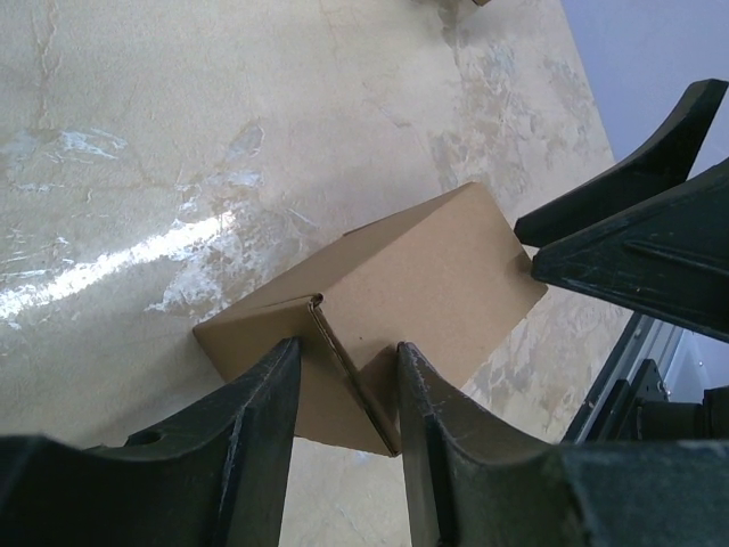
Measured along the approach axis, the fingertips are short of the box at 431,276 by 3.0 cm.
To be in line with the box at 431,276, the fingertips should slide 3.0 cm right.
